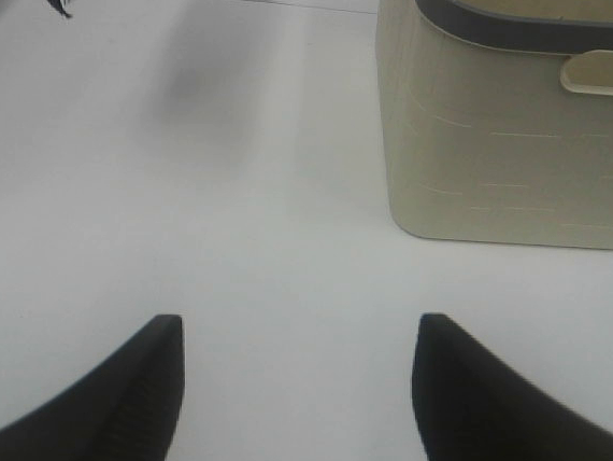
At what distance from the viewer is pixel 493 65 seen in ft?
1.014

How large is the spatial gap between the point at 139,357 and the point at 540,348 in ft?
1.209

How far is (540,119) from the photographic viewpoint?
338 millimetres

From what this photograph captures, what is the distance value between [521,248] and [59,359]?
0.366 meters

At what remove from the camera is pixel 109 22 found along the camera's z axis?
0.634m

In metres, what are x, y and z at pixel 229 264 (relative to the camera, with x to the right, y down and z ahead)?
(-0.061, 0.027, 0.429)

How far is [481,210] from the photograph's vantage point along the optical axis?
0.417 m

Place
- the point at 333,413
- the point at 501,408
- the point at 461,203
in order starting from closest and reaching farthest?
the point at 501,408, the point at 333,413, the point at 461,203

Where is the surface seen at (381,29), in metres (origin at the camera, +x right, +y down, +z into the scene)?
(0.078, -0.210, 0.559)

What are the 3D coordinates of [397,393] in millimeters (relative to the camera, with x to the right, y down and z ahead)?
(62, 110, 372)

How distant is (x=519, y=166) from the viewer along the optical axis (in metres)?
0.375

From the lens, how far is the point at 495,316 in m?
0.414

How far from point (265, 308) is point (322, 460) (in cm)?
11.3

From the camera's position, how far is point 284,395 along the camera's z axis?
0.366 meters

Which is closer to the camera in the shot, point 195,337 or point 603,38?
point 603,38

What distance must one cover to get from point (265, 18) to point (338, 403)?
1.581 feet

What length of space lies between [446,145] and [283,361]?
187 mm

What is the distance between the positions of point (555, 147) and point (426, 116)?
0.086 meters

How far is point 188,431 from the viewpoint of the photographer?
1.143 feet

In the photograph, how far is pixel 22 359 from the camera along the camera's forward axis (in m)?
0.371

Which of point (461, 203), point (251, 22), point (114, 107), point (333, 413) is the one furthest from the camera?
point (251, 22)

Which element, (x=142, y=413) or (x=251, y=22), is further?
(x=251, y=22)
